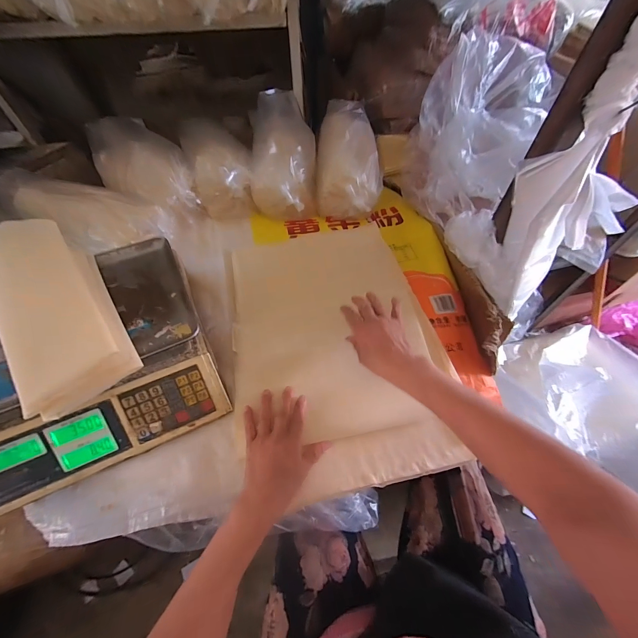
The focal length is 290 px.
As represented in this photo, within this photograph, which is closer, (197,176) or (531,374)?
(197,176)

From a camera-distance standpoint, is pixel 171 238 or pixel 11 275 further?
pixel 171 238

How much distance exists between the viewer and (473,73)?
61.4 centimetres

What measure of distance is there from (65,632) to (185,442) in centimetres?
74.3

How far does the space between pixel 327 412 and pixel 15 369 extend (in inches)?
15.03

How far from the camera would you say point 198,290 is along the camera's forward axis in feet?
1.87

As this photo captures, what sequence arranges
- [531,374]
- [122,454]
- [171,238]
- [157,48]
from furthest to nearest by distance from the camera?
[157,48] > [531,374] > [171,238] > [122,454]

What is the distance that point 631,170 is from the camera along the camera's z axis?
2.458ft

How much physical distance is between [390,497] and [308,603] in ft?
1.53

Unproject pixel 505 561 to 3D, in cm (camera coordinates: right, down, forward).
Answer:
(26.5, 34.5, 41.0)

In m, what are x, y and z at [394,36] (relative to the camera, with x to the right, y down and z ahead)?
(0.211, -0.790, 0.807)

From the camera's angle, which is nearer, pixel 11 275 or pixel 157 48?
pixel 11 275

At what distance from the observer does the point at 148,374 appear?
408 millimetres

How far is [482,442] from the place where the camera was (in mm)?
301

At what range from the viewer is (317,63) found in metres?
1.02

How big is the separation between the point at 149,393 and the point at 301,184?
51.4cm

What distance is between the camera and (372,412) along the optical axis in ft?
1.47

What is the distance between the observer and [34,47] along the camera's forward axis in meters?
0.90

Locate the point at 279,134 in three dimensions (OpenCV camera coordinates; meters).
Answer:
(-0.092, -0.432, 0.675)

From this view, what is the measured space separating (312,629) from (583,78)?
2.504 ft

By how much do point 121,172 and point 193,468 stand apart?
0.63 metres

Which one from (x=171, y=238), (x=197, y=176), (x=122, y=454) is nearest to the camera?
(x=122, y=454)

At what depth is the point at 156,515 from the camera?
0.37 metres
